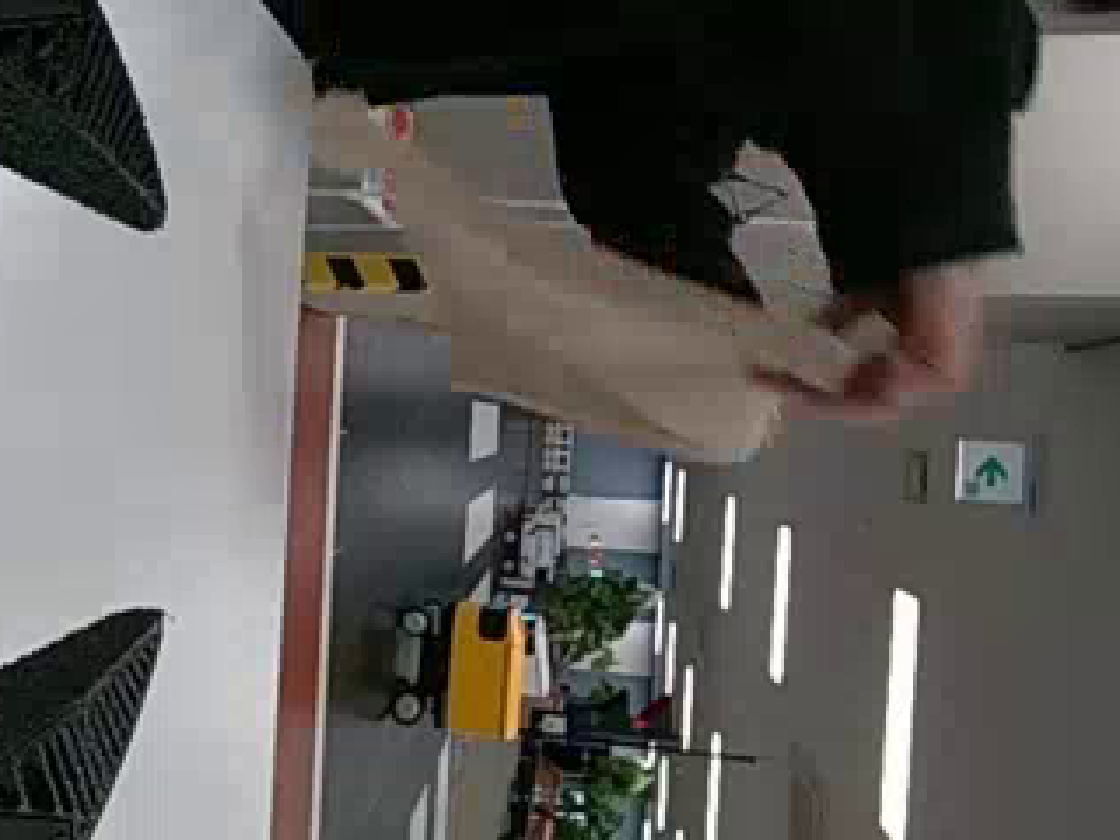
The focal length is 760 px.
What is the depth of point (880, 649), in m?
4.154
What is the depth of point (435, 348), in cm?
507.0
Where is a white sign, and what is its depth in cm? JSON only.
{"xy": [988, 463], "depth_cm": 277.7}
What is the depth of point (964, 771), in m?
3.183
